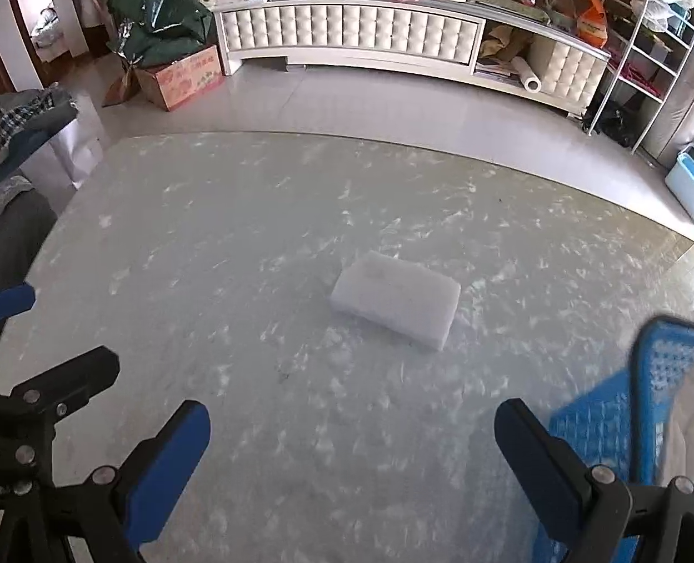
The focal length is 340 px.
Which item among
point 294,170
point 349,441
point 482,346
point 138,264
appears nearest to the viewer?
point 349,441

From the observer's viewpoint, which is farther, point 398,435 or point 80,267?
point 80,267

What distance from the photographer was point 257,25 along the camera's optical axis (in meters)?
1.046

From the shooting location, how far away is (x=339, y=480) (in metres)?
0.179

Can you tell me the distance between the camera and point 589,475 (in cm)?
5.6

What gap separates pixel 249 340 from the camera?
0.225 m

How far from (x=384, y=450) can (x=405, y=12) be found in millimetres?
1345

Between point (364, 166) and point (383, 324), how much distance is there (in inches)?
6.53

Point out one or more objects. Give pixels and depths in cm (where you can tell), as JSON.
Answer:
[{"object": "pale marbled tabletop", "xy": [295, 236], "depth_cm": 27.2}, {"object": "blue perforated plastic laundry basket", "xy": [645, 363]}, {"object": "white rectangular foam sponge block", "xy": [396, 306], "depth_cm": 23.3}]

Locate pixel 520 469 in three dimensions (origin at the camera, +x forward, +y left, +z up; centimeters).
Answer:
(7.8, -5.1, -5.4)

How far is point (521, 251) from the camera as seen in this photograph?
0.884 ft

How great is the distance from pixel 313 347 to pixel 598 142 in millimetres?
1551

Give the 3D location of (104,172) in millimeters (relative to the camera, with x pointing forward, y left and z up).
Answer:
(337, 307, 144)

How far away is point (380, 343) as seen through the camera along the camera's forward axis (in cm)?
22.5

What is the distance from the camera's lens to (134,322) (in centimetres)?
23.2

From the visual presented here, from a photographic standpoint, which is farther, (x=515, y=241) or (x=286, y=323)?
(x=515, y=241)

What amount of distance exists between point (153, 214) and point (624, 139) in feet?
5.736

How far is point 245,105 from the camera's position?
43.10 inches
